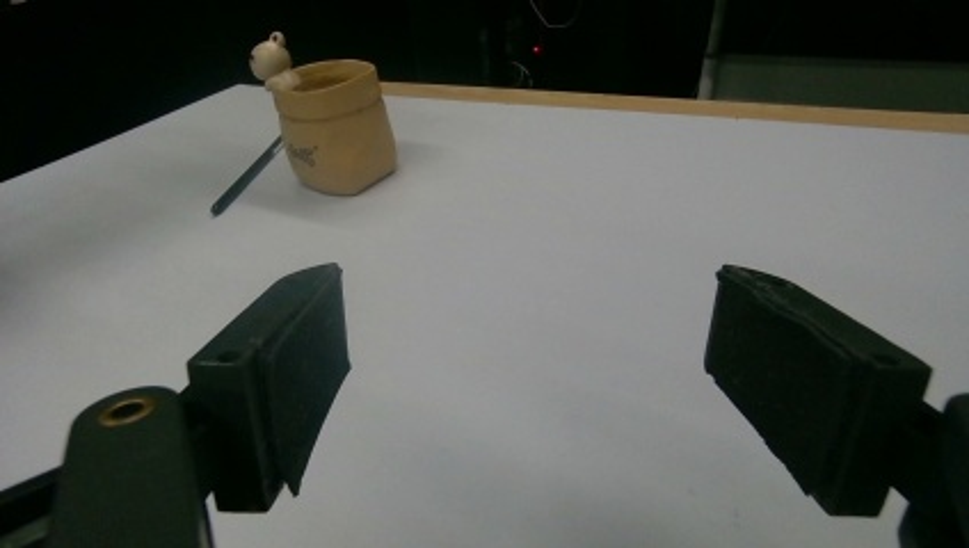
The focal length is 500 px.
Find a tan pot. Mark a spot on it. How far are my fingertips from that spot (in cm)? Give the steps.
Where the fingertips would meet: at (522, 312), depth ≈ 11.2 cm
Tan pot: at (334, 122), depth ≈ 32.4 cm
Forward = object depth − fingertip depth = 32.4 − 11.2 = 21.2 cm
Right of the fingertips ≈ -10.6 cm
Down from the fingertips ≈ -10.9 cm
Total distance = √(forward² + right² + down²) = √(21.2² + (-10.6)² + (-10.9)²) = 26.1 cm
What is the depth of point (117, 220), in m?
0.37
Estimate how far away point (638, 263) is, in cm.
25.6
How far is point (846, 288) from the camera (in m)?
0.22
